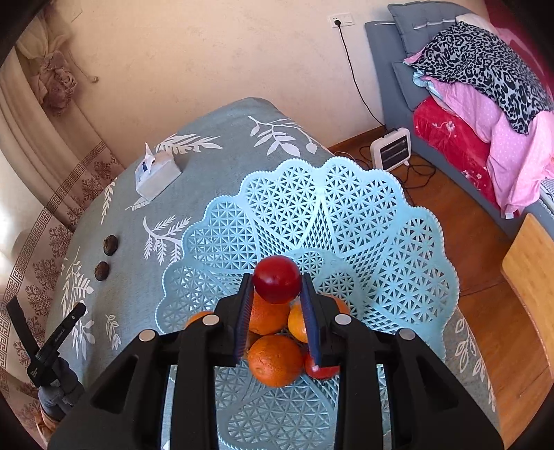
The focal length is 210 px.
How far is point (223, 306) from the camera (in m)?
0.089
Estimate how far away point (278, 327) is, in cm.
13.6
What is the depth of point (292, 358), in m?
0.118
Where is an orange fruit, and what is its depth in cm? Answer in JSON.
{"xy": [276, 361], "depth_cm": 11.6}
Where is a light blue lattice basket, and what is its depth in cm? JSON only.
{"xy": [374, 250], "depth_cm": 14.6}
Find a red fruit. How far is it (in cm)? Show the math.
Location: (277, 281)
Endpoints: (275, 255), (278, 303)
Size in pixels = √((278 - 275)² + (303 - 255)²) = 48 px
True size ≈ 2.8 cm
Distance from the camera = focal length × true size / size in pixels = 210 × 2.8 / 48 = 12.2 cm
